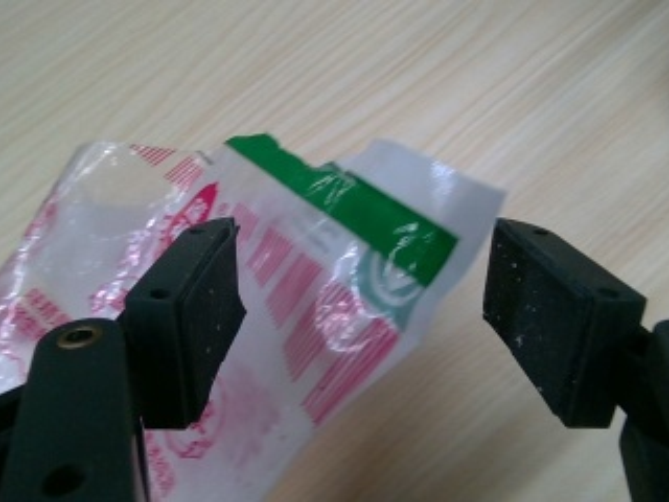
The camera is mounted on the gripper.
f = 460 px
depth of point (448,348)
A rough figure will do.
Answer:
Estimated at 15 centimeters.
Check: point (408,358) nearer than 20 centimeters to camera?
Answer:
Yes.
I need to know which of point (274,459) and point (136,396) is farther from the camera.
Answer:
Point (274,459).
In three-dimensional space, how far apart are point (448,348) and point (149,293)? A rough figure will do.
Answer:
approx 10 centimeters
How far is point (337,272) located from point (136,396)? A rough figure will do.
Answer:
I'd say 5 centimeters.
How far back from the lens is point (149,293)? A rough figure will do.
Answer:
Close to 7 centimeters.
